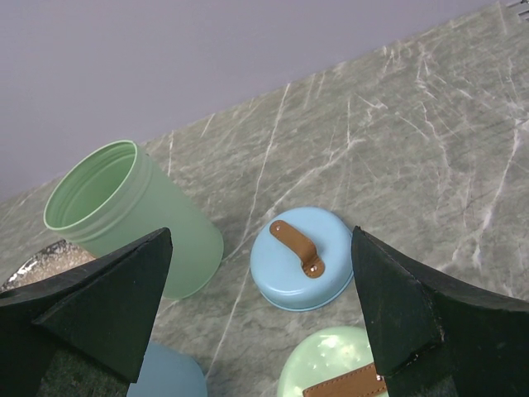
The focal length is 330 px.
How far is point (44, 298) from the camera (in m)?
0.070
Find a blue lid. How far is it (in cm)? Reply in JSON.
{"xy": [307, 258], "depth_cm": 29.5}
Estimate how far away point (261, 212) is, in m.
0.403
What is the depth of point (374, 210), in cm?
33.9
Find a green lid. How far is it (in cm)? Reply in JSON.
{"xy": [335, 372], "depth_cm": 24.1}
